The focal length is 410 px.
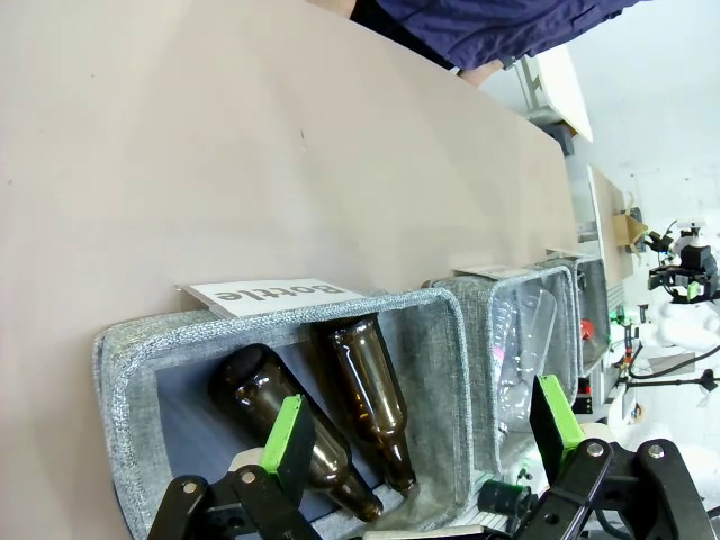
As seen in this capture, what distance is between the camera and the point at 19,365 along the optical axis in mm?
177

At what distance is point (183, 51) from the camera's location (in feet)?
0.863

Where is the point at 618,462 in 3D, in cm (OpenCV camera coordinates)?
(6.7, 4.6, 8.9)

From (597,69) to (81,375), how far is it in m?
4.165

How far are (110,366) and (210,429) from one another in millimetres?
120

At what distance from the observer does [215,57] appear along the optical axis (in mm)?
284

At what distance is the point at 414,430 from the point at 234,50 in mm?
395

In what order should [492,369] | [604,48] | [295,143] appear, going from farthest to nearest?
[604,48]
[492,369]
[295,143]

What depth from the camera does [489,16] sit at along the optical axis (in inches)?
18.95

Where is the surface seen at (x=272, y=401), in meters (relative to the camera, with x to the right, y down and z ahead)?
(-0.062, 0.072, 0.253)

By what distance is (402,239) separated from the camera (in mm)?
438

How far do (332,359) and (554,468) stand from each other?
0.747ft

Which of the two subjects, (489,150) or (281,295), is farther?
(489,150)

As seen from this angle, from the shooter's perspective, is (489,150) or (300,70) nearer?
(300,70)

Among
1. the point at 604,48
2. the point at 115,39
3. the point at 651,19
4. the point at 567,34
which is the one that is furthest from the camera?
the point at 604,48

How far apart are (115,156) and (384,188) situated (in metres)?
0.272

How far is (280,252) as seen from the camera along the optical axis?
1.067ft

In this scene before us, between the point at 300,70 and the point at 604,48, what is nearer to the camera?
the point at 300,70

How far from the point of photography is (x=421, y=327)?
0.372m

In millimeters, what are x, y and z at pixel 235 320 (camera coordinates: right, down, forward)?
(-70, 16, 207)

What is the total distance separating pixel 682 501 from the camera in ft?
0.209

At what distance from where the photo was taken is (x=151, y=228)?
247 millimetres

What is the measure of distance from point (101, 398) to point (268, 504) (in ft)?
0.585
